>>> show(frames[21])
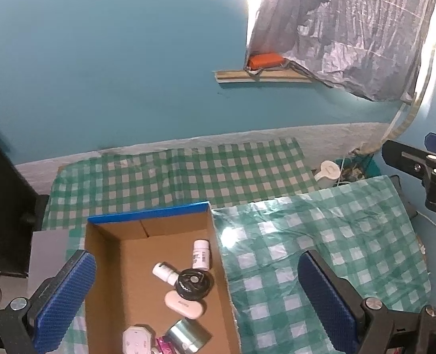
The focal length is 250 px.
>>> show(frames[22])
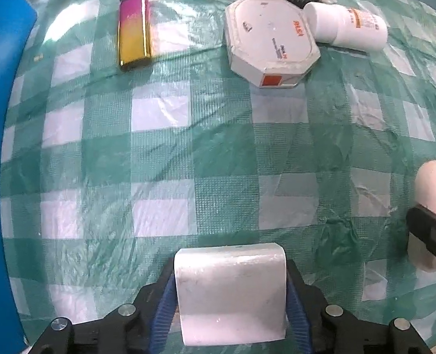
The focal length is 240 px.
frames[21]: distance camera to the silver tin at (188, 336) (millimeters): 345
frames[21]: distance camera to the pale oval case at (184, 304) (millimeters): 388
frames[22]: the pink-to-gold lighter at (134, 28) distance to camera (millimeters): 129
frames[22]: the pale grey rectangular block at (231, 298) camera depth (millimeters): 96
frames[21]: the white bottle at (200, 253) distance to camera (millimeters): 443
